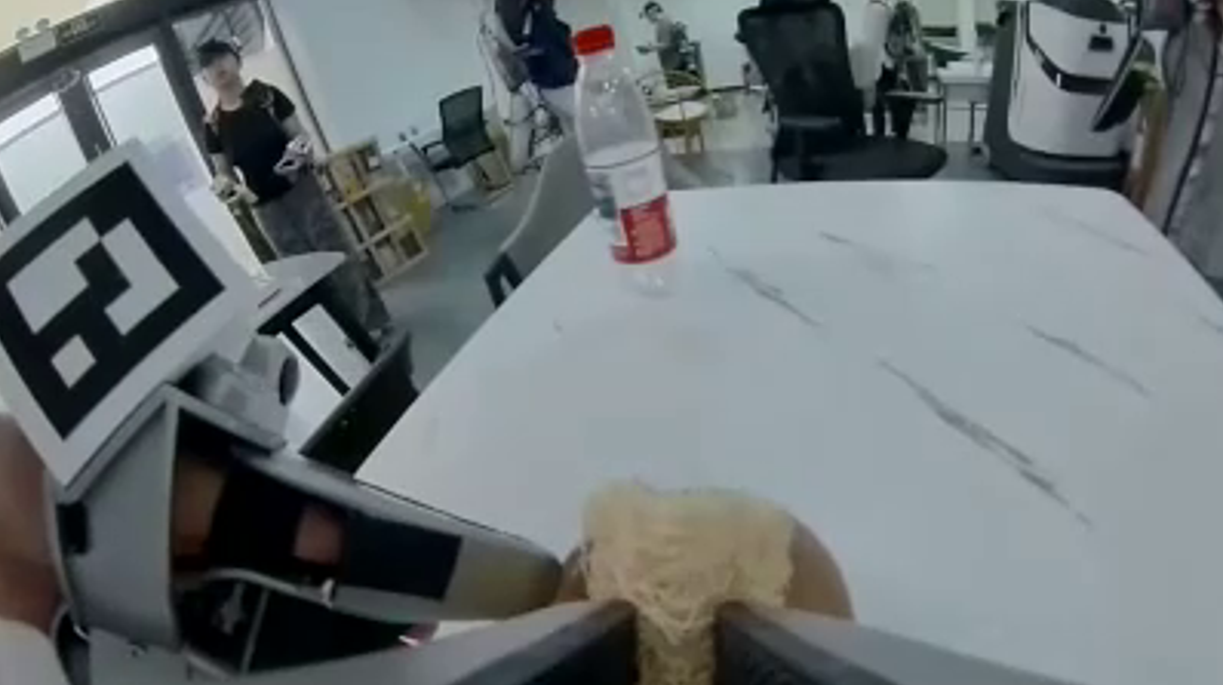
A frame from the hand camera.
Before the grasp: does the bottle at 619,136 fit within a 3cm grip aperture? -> nope
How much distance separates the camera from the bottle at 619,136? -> 334mm
